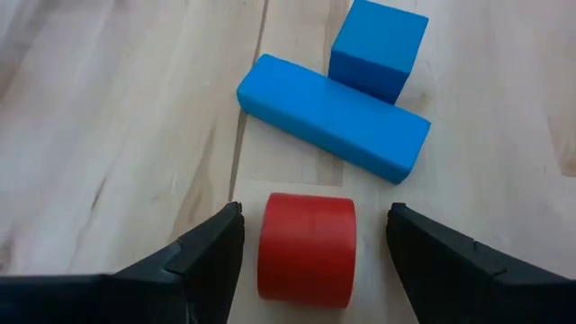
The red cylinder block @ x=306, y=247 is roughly 2.9 centimetres across.
